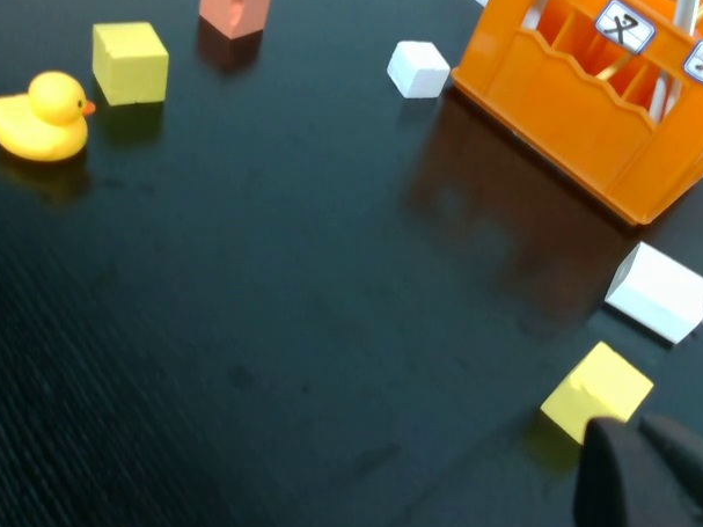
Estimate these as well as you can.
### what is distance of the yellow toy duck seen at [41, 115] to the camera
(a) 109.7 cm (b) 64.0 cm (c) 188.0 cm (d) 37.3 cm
d

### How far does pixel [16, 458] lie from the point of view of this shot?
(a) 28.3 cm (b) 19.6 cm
a

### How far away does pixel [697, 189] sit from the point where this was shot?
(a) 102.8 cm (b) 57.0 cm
b

